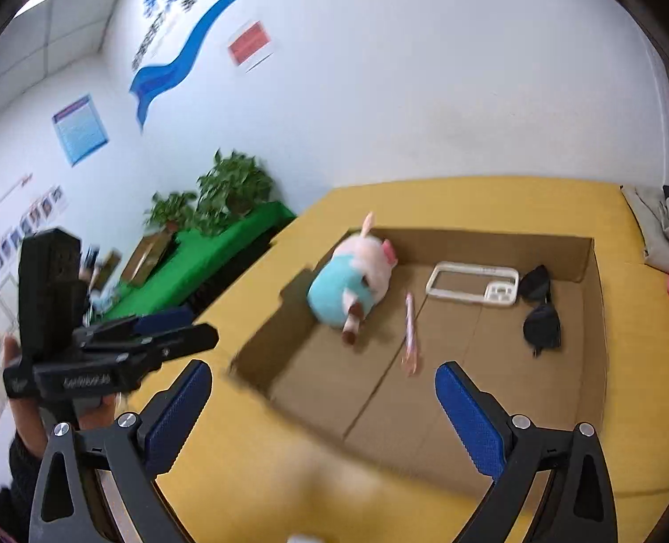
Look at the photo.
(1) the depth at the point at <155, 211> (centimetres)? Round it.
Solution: Approx. 184 cm
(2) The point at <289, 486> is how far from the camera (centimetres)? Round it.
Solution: Approx. 25 cm
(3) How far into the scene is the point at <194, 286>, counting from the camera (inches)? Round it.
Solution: Approx. 41 in
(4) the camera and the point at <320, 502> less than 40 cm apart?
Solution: Yes
